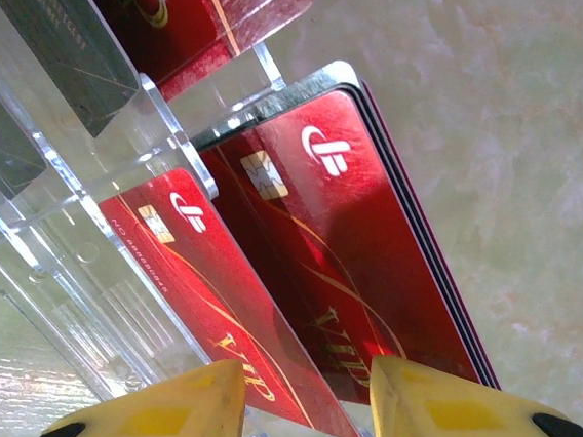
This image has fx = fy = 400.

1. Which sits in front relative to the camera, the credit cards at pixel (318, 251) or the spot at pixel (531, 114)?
The credit cards at pixel (318, 251) are closer.
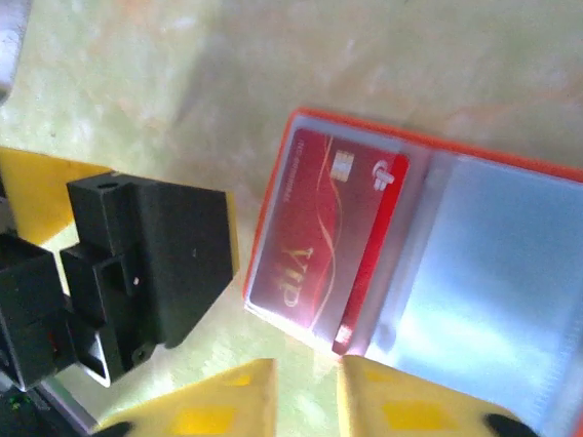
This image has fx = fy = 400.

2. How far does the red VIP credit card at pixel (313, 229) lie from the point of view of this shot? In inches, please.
I'd estimate 6.8 in.
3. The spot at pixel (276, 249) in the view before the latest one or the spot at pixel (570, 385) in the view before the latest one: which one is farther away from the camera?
the spot at pixel (570, 385) in the view before the latest one
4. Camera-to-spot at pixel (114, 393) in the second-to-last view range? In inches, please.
About 6.9 in from the camera.
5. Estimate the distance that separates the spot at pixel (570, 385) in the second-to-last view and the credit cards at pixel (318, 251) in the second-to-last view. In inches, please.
Around 11.4 in.
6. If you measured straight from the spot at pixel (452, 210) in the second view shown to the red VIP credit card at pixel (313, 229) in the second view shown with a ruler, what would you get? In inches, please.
Straight line: 2.3 in.
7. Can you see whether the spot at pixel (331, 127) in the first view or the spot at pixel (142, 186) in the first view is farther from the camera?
the spot at pixel (142, 186) in the first view
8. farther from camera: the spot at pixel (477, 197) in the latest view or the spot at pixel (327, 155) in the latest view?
the spot at pixel (327, 155) in the latest view
